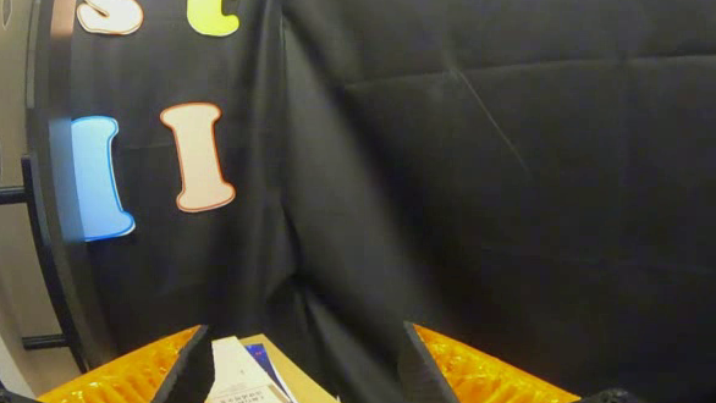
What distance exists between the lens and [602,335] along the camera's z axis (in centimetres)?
56.4

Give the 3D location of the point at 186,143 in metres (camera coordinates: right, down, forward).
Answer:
(-0.431, -0.162, 0.899)

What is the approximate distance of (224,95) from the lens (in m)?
0.98

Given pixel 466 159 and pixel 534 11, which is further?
pixel 466 159

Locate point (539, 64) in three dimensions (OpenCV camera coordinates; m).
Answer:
(0.325, -0.260, 0.589)

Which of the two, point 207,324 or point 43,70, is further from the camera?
point 207,324

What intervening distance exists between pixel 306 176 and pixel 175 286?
47.5 cm

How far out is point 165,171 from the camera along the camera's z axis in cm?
85.6

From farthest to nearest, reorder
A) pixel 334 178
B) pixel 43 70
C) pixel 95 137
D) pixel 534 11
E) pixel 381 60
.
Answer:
pixel 334 178 → pixel 381 60 → pixel 95 137 → pixel 534 11 → pixel 43 70

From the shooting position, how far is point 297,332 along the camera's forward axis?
43.97 inches

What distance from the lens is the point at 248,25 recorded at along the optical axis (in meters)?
1.04

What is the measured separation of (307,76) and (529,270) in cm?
78.8

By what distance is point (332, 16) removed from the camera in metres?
0.92

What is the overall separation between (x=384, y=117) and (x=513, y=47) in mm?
342

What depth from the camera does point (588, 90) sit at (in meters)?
0.54

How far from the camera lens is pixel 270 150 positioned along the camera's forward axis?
1.09 metres

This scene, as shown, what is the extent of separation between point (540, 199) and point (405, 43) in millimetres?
464

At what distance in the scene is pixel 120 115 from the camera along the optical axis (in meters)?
0.77

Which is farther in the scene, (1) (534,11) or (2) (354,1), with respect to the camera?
(2) (354,1)

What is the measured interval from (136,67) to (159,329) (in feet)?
2.47

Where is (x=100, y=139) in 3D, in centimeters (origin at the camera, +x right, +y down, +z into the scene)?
(-54.3, -14.0, 68.4)

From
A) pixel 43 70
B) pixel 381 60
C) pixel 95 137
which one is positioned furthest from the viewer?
pixel 381 60

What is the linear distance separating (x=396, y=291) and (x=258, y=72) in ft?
2.60
